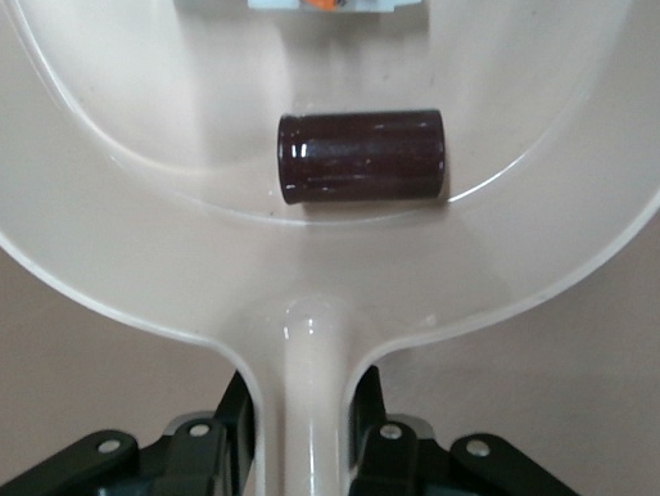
How far is the dark cylinder near (387,154) from me, looking through this camera in centimetres? Reply in plain English. The camera depth at the dark cylinder near (387,154) is 17.2 cm.
the dark cylinder near (387,154) how wide
Use centimetres. Reply in plain English. To fit around the dark cylinder near (387,154), the fingers should spread 3.0 cm.
